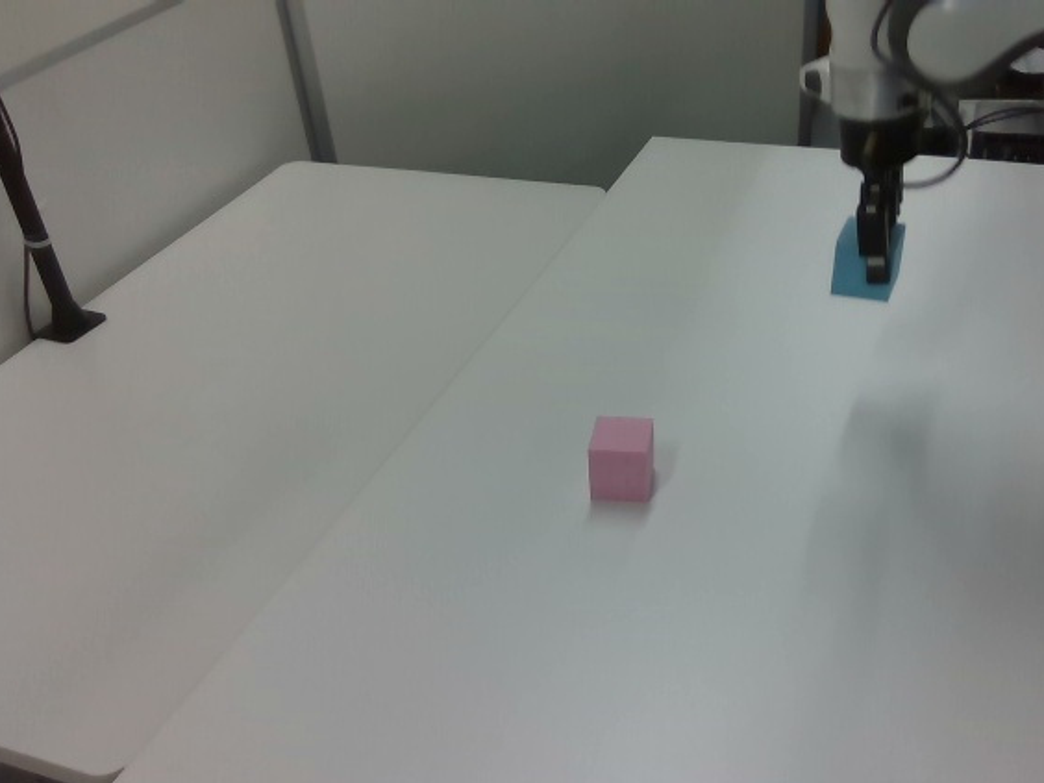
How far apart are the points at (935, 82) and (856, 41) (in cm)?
12.4
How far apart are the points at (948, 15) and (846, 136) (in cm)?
20.8
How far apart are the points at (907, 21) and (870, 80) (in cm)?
12.2
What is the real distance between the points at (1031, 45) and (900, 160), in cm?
20.6
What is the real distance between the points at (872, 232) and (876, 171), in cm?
5.7
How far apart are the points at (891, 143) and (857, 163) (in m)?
0.037
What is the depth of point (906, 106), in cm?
102.5
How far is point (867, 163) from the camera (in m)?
1.071
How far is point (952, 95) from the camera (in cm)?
92.1
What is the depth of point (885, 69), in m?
1.008
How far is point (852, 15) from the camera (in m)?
0.982
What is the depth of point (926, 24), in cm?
87.8
